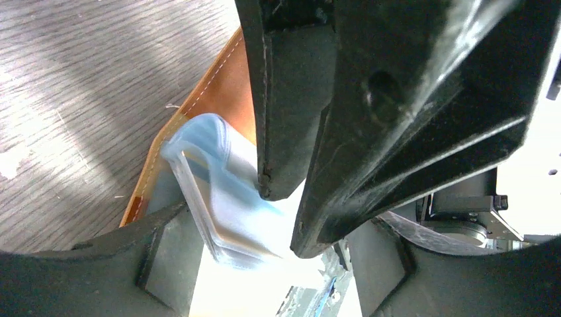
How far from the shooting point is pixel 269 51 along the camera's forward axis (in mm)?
75

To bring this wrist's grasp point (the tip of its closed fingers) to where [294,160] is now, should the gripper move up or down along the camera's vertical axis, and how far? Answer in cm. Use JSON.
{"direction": "up", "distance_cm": 1.8}

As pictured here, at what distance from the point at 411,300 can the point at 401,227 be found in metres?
0.02

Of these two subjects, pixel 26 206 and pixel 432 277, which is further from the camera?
pixel 26 206

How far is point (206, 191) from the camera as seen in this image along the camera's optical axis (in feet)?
0.35

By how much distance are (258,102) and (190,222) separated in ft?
0.20

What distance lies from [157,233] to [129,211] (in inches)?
1.75

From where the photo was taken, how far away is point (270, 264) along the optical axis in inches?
4.41

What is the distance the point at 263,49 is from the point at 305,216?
1.98 inches

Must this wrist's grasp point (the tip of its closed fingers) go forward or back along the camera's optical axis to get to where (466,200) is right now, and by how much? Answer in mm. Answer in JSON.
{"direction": "forward", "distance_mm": 108}

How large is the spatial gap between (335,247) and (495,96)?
252 millimetres

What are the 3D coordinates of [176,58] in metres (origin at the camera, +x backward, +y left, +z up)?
(-0.139, 0.051, 0.050)

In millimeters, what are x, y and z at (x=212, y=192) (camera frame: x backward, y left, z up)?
(-108, 26, -12)

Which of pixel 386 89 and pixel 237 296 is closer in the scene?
pixel 386 89

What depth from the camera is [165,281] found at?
93 mm

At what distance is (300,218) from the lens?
92 millimetres

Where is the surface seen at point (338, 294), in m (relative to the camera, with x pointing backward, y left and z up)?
(-0.306, -0.062, -0.144)

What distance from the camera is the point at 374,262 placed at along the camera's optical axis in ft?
0.33

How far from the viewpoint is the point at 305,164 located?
0.383 ft

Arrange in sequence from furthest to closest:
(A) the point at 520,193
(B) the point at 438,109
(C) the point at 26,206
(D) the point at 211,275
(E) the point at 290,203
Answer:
(A) the point at 520,193 → (D) the point at 211,275 → (E) the point at 290,203 → (C) the point at 26,206 → (B) the point at 438,109

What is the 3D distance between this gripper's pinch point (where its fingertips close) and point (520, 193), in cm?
22.1

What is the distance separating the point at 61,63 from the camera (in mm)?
102

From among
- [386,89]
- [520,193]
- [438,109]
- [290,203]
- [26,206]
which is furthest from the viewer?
[520,193]

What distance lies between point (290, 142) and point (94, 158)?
78mm

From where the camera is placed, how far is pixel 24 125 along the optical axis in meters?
0.10

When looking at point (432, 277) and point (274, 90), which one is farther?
point (274, 90)

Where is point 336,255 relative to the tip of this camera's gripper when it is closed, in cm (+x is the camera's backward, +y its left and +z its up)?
(-14.9, -6.1, -8.2)
